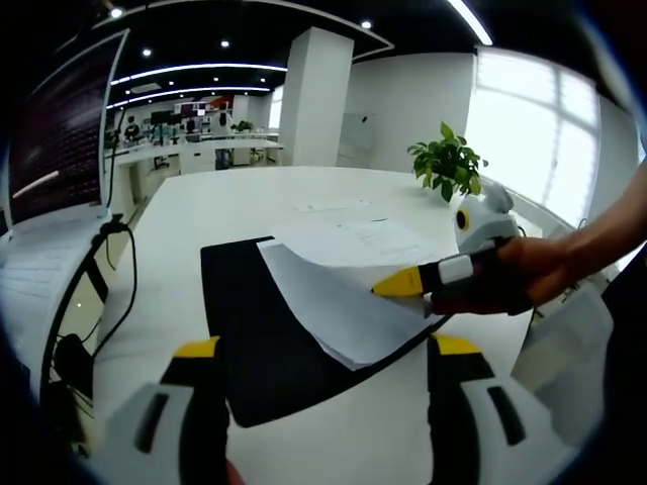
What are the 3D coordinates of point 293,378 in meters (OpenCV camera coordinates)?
(-0.034, 0.141, 0.187)

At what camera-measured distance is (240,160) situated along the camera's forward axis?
14.600 ft

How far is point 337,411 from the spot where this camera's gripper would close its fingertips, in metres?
0.12

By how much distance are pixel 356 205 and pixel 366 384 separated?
0.55 m

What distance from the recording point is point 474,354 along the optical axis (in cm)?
7.3

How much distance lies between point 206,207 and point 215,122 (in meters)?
4.27

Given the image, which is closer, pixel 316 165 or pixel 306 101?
pixel 306 101

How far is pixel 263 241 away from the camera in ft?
1.33

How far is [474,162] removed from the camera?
0.78 meters

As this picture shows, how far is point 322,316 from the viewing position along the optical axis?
0.26m

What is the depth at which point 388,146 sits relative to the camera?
291.2 centimetres

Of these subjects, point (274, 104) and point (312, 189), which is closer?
point (312, 189)

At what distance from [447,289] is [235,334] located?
240mm

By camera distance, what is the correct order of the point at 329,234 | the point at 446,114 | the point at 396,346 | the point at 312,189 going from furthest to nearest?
the point at 446,114, the point at 312,189, the point at 329,234, the point at 396,346

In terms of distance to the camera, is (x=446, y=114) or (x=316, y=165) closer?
(x=446, y=114)

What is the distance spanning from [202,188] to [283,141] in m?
2.55

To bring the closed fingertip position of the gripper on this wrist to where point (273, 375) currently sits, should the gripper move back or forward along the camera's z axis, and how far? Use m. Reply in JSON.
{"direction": "forward", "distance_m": 0.071}

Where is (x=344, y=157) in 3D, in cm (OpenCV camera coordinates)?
(33.1, -158.3, 372.2)

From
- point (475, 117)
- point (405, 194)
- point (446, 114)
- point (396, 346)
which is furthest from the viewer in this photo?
point (446, 114)

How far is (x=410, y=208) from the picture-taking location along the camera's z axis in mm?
731

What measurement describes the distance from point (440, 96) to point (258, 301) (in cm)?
309.4

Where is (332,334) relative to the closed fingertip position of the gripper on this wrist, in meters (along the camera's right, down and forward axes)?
(0.003, 0.053, 0.125)

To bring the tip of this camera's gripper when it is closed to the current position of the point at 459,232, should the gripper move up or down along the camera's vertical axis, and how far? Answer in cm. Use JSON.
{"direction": "up", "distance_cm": 7.0}

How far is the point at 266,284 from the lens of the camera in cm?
30.6

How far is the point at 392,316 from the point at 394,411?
5.31 inches

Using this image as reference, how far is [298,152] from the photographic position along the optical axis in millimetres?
2747

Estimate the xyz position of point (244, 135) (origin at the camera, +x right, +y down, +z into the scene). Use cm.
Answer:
(-187.1, -243.0, 416.6)
